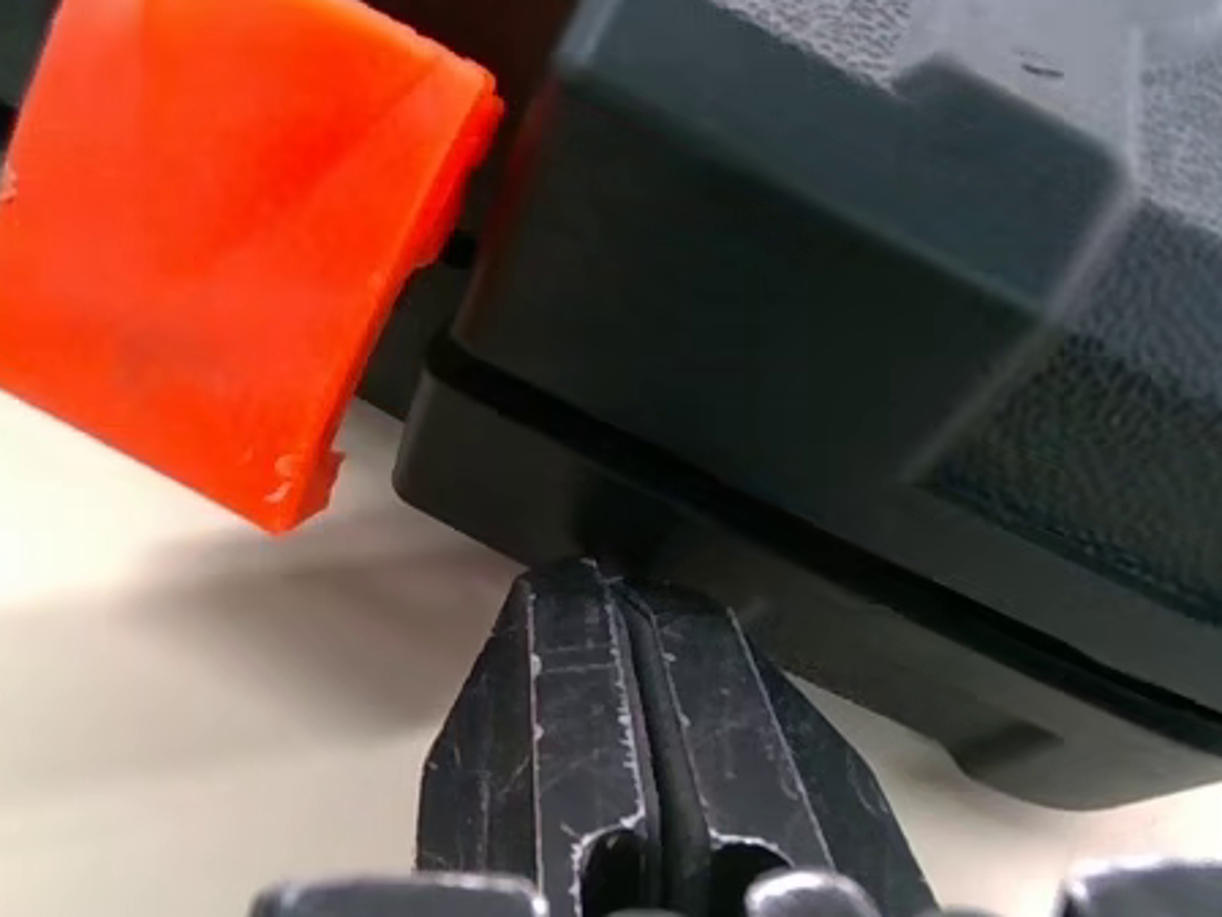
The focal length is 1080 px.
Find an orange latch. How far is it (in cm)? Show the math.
Location: (243, 151)
Opposite edges: (16, 125), (396, 296)
Size in pixels = √((396 - 16)² + (296 - 125)²) = 417 px
True size ≈ 2.6 cm
Depth = focal length × true size / size in pixels = 1080 × 2.6 / 417 = 6.7 cm
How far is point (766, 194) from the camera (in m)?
0.06
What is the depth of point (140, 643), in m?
0.11
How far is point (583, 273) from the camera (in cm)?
7.2
